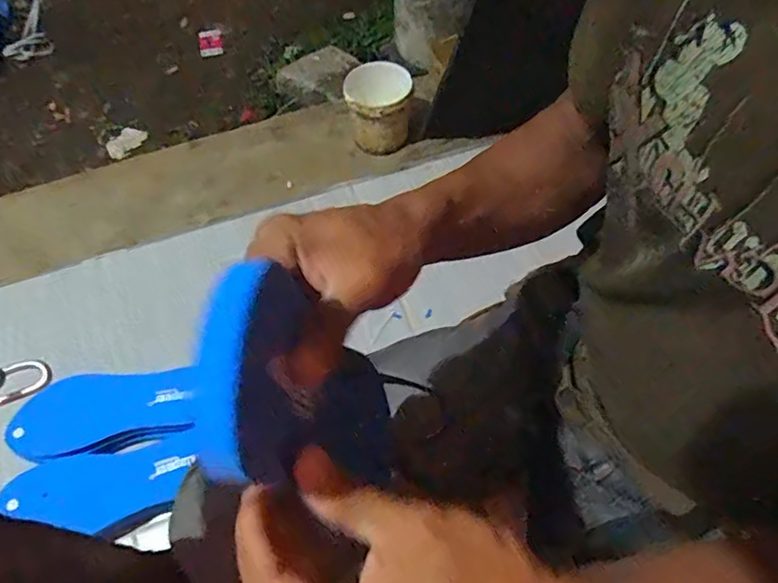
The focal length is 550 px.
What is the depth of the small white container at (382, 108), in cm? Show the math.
Edge pixels: (378, 61), (378, 155)
Physical size ≈ 17.9 cm
Size in the image = 155 - 61 = 94 px
Depth = focal length · physical size / size in the image = 550 · 17.9 / 94 = 104.7 cm
